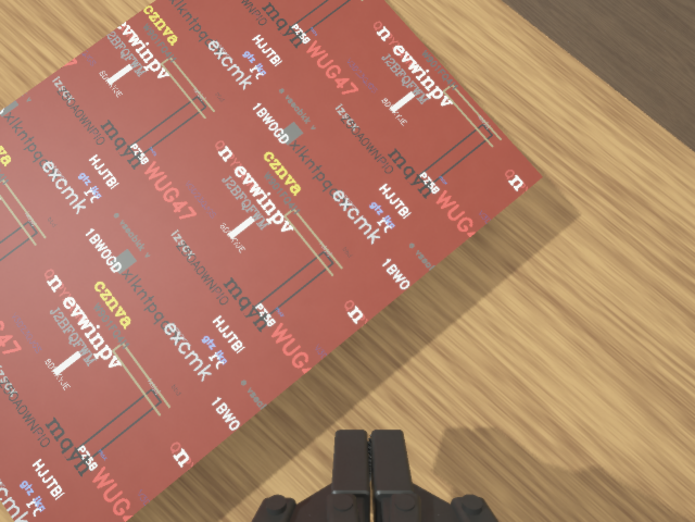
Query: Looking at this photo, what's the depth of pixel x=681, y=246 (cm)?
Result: 18.5 centimeters.
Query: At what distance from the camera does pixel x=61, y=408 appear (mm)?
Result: 143 millimeters.
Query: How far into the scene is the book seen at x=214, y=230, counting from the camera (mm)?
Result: 150 millimeters.
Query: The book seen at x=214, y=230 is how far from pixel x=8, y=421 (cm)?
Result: 9.0 centimeters.
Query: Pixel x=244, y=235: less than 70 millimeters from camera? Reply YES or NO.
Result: NO.
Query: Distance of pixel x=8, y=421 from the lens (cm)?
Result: 14.2 centimeters.
